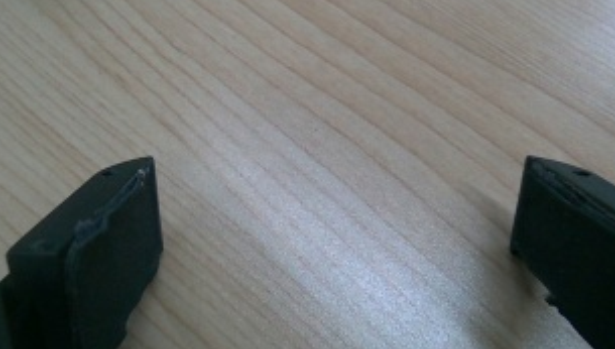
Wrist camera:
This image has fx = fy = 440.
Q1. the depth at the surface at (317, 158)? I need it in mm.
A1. 114 mm.

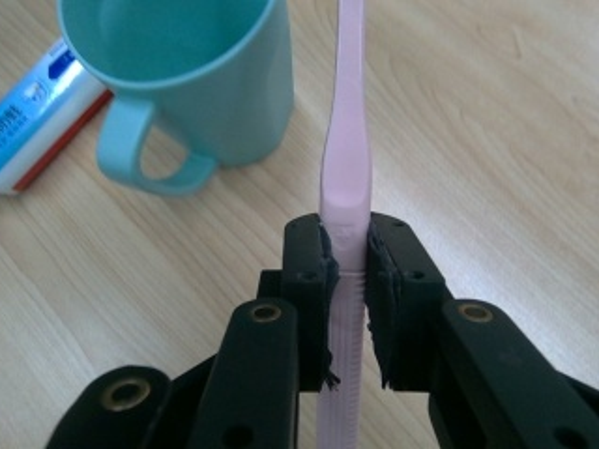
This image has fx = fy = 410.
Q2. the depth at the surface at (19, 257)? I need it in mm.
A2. 245 mm.

